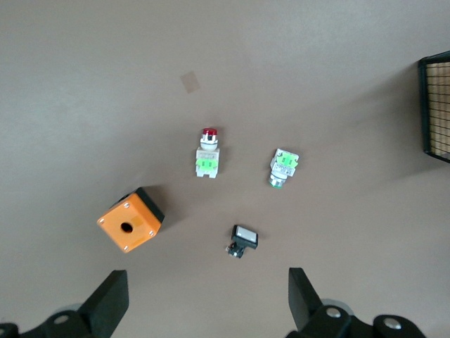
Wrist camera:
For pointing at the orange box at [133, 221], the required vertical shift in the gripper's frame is down.
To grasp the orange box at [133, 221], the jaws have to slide left.
